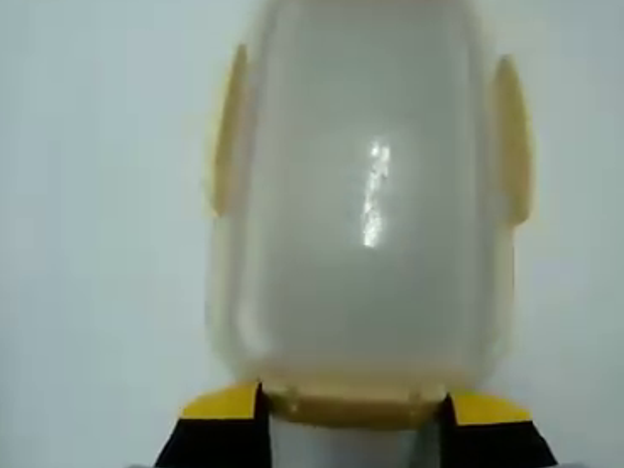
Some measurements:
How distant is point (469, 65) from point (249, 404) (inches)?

6.0

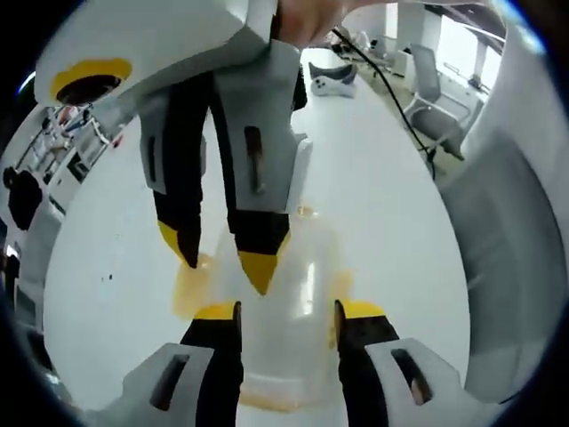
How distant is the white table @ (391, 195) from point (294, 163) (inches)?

10.1

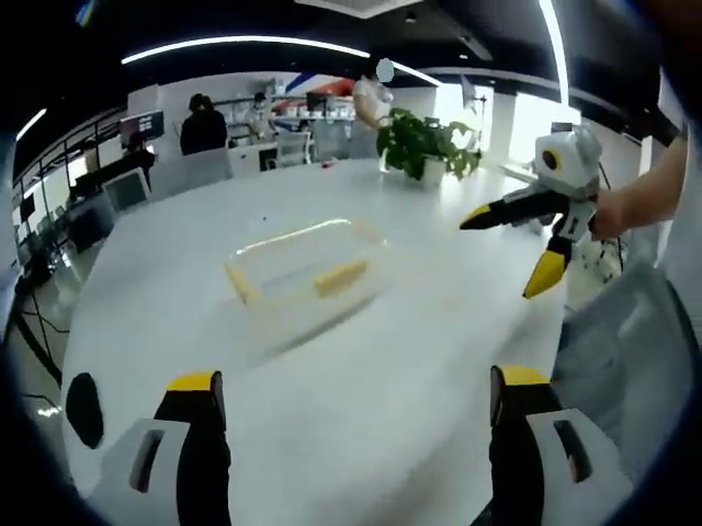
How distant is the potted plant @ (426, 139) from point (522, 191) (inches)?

20.5

